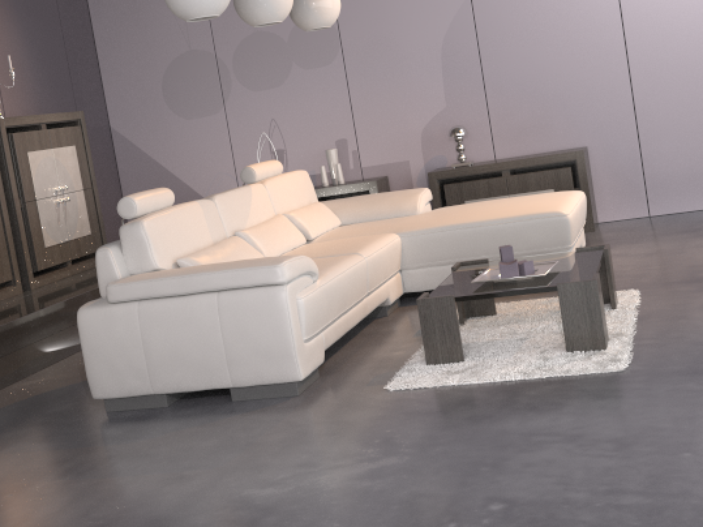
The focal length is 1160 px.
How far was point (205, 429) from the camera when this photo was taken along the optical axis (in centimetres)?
422

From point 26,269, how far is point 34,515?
376cm

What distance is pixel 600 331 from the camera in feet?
14.5

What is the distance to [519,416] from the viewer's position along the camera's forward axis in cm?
377

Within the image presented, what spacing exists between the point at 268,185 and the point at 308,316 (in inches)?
74.9

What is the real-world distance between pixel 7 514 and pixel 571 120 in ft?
18.4

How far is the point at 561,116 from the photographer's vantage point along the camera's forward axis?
8.19m

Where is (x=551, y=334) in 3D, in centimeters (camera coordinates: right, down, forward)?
(82, 29, 483)

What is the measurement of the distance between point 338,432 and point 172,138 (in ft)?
18.0

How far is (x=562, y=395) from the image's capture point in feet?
12.9

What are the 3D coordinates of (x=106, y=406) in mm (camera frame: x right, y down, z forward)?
(-1014, 590, 4752)

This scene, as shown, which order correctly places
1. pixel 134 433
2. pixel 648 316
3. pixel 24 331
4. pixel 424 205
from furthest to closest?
pixel 424 205, pixel 24 331, pixel 648 316, pixel 134 433

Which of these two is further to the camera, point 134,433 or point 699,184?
point 699,184

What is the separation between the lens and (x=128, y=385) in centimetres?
467

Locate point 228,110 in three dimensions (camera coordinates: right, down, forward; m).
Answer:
(-0.95, -1.18, 8.84)

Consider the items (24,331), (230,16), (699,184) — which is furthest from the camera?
(230,16)

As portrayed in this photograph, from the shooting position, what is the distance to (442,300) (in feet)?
15.0

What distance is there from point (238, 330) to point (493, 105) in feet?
14.1

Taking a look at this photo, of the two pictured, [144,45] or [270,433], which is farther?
[144,45]

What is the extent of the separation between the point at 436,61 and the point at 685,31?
1714mm

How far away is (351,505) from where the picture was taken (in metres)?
3.17

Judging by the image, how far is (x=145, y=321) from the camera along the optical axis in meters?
4.60

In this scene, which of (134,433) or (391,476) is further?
(134,433)
